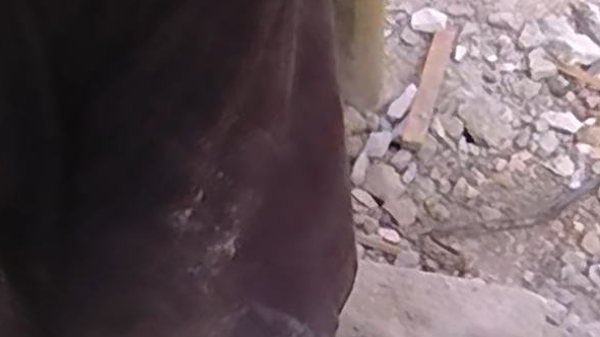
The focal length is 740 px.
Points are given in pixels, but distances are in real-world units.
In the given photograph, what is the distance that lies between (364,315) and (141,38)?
0.521 meters

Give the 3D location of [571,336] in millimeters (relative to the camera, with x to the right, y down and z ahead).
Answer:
(263, 163, 686)

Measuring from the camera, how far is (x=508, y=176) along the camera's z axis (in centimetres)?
81.7

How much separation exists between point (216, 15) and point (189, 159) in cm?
4.7

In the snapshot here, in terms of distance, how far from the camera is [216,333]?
0.882ft

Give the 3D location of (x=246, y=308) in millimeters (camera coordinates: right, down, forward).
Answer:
(-20, 53, 277)

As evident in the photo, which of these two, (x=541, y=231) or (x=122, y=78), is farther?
(x=541, y=231)

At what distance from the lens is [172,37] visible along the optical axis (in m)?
0.195

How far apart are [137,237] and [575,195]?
0.663 metres

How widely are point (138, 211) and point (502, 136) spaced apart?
2.246ft

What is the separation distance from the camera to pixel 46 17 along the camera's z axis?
0.175 m

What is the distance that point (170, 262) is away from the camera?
0.242 metres

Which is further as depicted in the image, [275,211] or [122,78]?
[275,211]

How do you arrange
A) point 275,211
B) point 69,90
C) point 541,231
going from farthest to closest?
point 541,231, point 275,211, point 69,90

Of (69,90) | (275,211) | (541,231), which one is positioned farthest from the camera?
(541,231)

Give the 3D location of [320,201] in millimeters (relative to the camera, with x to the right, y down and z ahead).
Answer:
(9, 13, 292)

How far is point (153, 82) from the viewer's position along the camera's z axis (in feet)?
0.656

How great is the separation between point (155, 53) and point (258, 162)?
6.5 cm

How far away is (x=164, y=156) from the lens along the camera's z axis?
0.219 metres

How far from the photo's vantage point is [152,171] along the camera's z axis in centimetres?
22.1

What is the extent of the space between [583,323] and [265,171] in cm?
55.2

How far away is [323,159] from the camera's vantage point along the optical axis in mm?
282
